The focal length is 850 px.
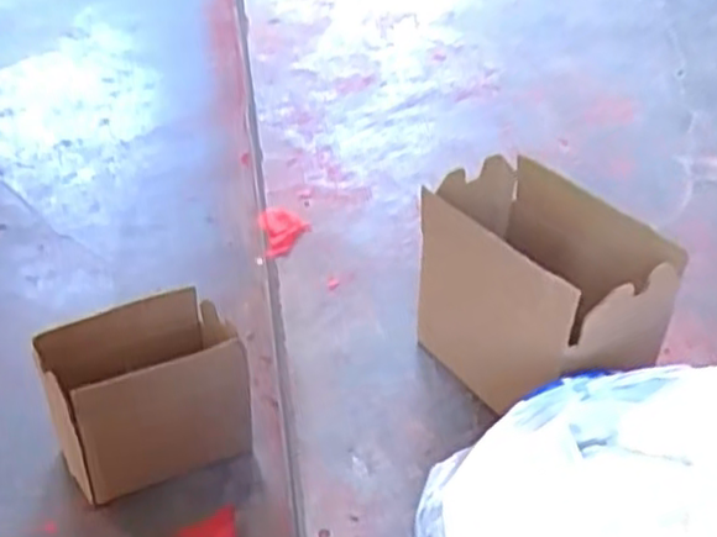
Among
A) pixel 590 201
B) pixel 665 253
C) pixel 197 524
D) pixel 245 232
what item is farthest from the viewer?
pixel 245 232

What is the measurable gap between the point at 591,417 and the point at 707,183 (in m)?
0.575

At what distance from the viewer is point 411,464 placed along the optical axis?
75.2 centimetres

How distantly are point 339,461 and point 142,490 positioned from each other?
0.300m

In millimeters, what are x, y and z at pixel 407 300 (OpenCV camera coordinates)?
(51, 35, 915)

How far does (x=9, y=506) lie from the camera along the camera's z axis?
92.2cm

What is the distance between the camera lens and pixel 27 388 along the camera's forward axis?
1090mm

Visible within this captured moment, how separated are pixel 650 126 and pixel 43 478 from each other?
0.913 m

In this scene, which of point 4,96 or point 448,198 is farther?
point 4,96

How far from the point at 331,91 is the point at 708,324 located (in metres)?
0.635

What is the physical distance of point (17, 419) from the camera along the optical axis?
105.6 cm

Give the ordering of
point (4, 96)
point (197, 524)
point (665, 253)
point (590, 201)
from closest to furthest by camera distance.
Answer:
point (665, 253), point (590, 201), point (197, 524), point (4, 96)

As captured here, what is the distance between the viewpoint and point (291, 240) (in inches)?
39.64

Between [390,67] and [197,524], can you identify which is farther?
[390,67]

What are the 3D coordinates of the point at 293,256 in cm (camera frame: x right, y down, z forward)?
(-7.6, -1.3, 98.0)

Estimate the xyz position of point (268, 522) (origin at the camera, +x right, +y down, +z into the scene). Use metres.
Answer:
(-0.100, 0.285, 0.920)

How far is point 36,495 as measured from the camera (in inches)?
36.56

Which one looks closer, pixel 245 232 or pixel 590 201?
pixel 590 201

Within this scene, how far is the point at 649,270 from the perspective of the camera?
2.174 ft

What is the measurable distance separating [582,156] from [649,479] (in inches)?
25.58

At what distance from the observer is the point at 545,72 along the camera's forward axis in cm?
133.6

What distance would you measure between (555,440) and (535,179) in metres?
0.270

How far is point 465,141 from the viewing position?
47.03 inches
